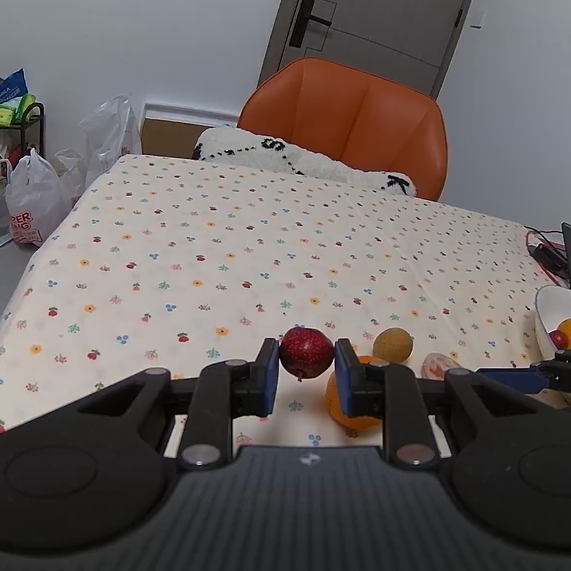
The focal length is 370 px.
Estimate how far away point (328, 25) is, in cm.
140.0
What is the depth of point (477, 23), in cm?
137.5
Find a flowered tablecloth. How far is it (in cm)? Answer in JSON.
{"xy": [224, 252], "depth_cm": 30.2}
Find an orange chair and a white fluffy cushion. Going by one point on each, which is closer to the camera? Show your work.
Orange chair: pixel (352, 129), depth ≈ 83.4 cm
White fluffy cushion: pixel (308, 158), depth ≈ 75.4 cm
Comparison: 75.4 < 83.4
Closer to the camera: white fluffy cushion
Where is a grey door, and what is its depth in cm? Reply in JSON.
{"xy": [386, 1], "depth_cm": 137.3}
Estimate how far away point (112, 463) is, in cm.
5.1
